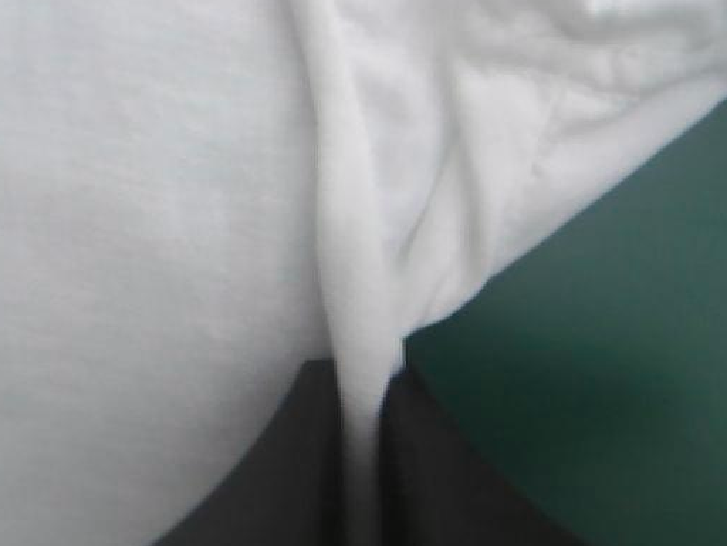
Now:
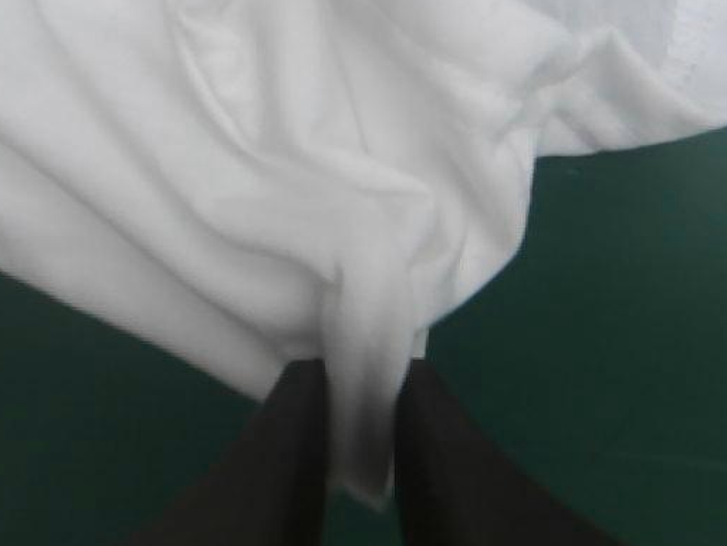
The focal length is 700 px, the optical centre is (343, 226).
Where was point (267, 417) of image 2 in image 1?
on the gripper
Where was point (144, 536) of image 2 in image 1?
on the gripper
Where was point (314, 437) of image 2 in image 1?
on the gripper
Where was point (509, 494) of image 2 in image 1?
on the gripper
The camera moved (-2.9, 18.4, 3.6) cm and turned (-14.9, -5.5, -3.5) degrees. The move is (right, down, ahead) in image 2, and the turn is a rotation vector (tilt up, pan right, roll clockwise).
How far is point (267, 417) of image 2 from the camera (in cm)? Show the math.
Match in image 1: it moves with the camera, so can't triangulate
Depth ≈ 9.7 cm
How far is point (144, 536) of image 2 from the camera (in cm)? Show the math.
Match in image 1: it moves with the camera, so can't triangulate
Depth ≈ 7.0 cm
